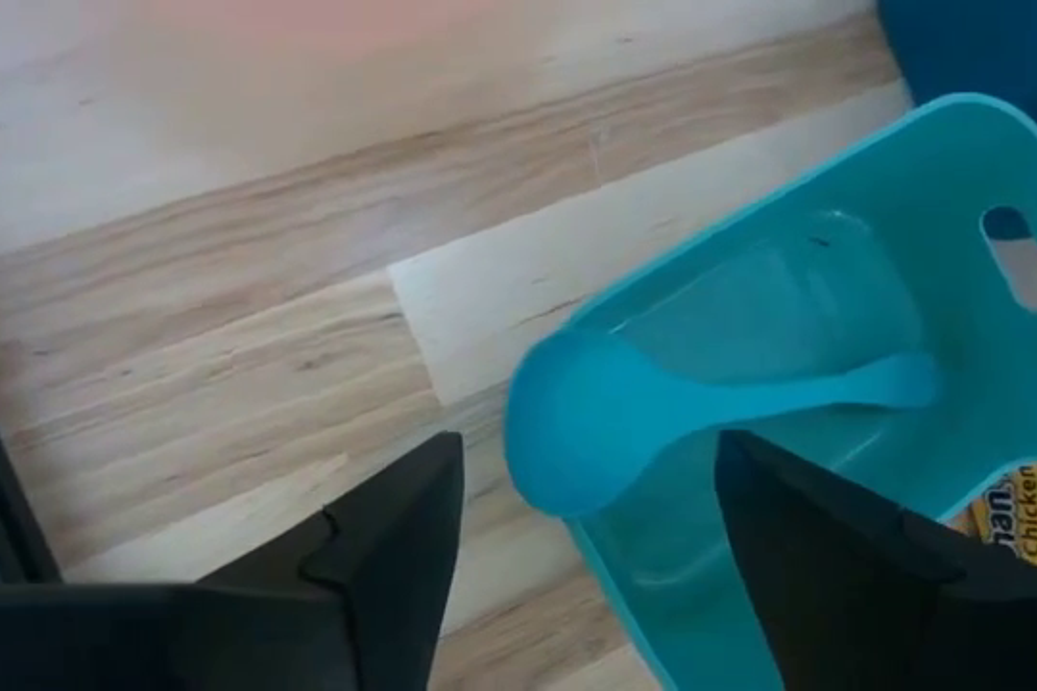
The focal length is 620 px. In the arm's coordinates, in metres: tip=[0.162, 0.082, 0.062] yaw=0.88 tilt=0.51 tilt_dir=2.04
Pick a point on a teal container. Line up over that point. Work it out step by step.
Teal container: pixel (790, 365)
Where the gripper would land: (522, 446)
Offset right in the picture ≈ 0.089 m
Offset up in the picture ≈ 0.026 m
Picture right, in the arm's axes = (cos(yaw), sin(yaw)) = (cos(0.88), sin(0.88)) = (0.637, 0.771)
Picture up, in the arm's axes = (-sin(yaw), cos(yaw)) = (-0.771, 0.637)
Move = offset right × picture right + offset up × picture up = 0.089 × (0.637, 0.771) + 0.026 × (-0.771, 0.637) = (0.037, 0.085) m
Target = tip + move = (0.162, 0.082) + (0.037, 0.085) = (0.199, 0.167) m
Length of the move = √(0.037² + 0.085²) = 0.093 m
Already lined up (within 0.02 m)? 0.093 ≥ 0.02, so no
